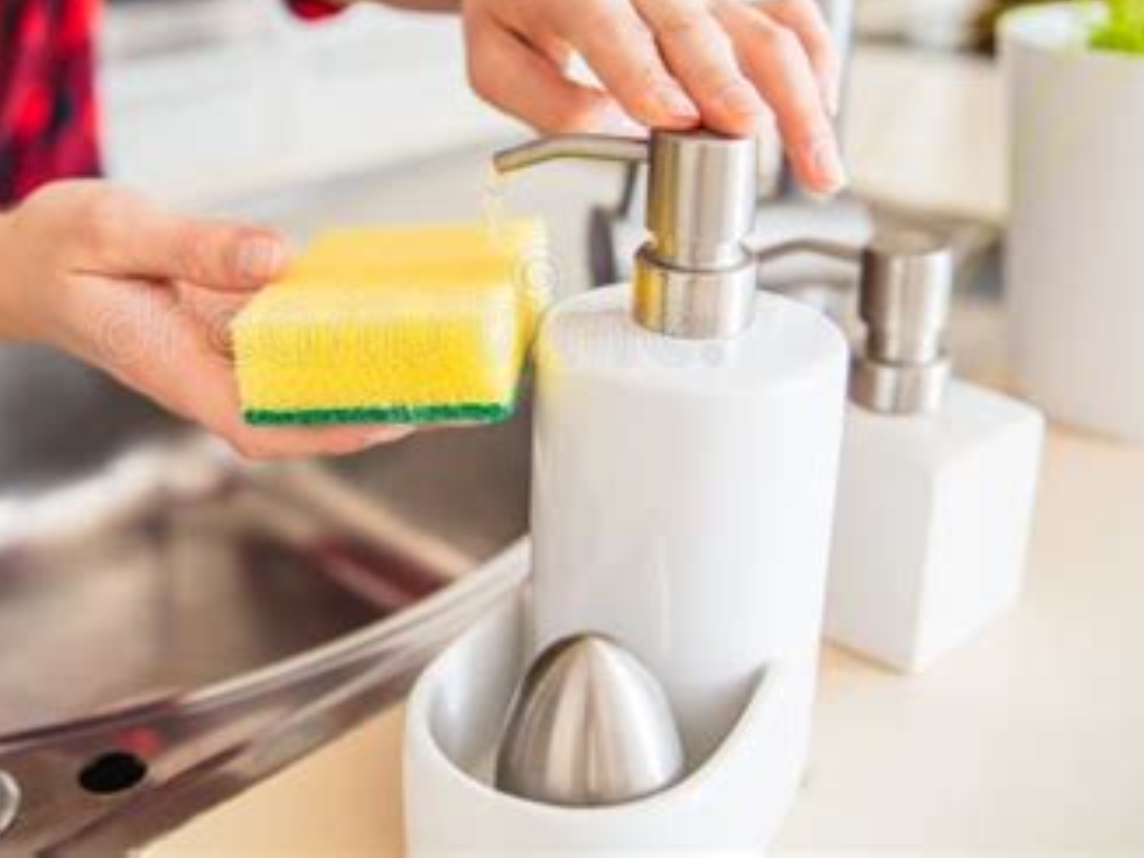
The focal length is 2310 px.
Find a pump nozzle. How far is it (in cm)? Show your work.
Location: (680, 225)
Opposite edges: (620, 138), (746, 327)
Apparent span = sqrt((746 - 620)^2 + (327 - 138)^2) = 227 px
Real span ≈ 6.1 cm
Distance = focal length * real span / apparent span = 2310 * 6.1 / 227 = 62.1 cm
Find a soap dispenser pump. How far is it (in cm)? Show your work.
Location: (687, 446)
Opposite edges: (659, 131), (701, 761)
Apparent span = sqrt((701 - 659)^2 + (761 - 131)^2) = 631 px
Real span ≈ 17.1 cm
Distance = focal length * real span / apparent span = 2310 * 17.1 / 631 = 62.6 cm
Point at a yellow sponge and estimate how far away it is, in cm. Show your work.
Location: (393, 327)
Opposite edges: (239, 369), (547, 285)
Apparent span = sqrt((547 - 239)^2 + (369 - 285)^2) = 319 px
Real span ≈ 8.3 cm
Distance = focal length * real span / apparent span = 2310 * 8.3 / 319 = 60.1 cm
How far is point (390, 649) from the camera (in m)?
0.770
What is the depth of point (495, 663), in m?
0.682
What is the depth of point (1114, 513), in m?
0.857
